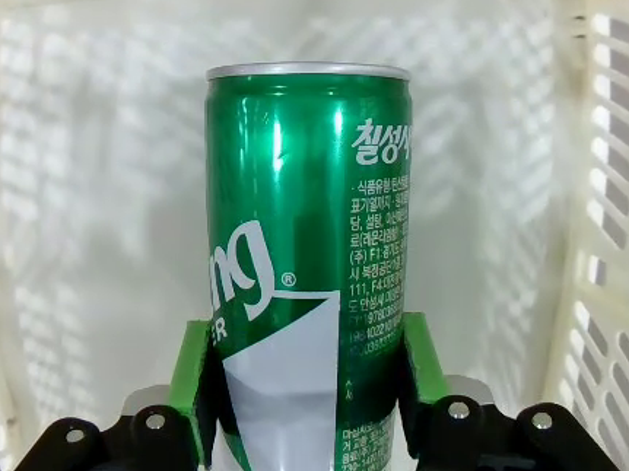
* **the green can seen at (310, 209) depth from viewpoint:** 0.111 meters
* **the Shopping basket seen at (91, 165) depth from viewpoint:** 0.182 meters
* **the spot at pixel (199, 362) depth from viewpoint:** 0.123 meters
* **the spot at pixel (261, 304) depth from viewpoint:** 0.117 meters
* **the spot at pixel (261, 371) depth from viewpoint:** 0.121 meters
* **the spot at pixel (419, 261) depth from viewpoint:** 0.196 meters
